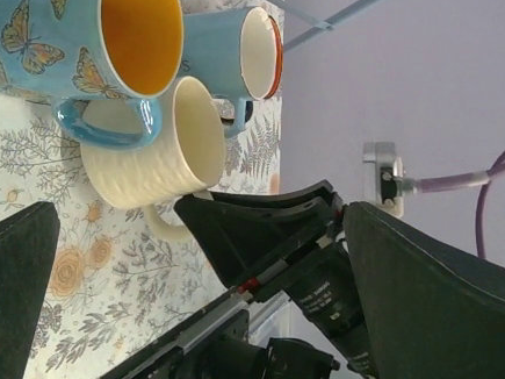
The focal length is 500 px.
Input: Which way across the photo must the cream mug at x=142, y=177 be dragged so that it reaches the light blue mug at x=231, y=56? Select right or left.
(A) right
(B) left
Output: (A)
Input: Is the light blue mug at x=231, y=56 down or up from the cream mug at x=142, y=177, going by the image?
(A) down
(B) up
Output: (B)
